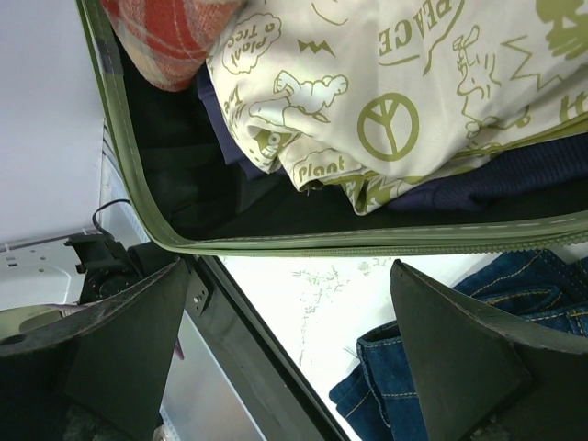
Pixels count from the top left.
For the quickest grab of the plaid cloth @ (168, 36), should the gripper parked at the right or left edge of the picture be used?
=> left
If this photo were printed mirror-reversed across a two-page spread, which page would the jeans @ (531, 285) be on, right or left?
=> left
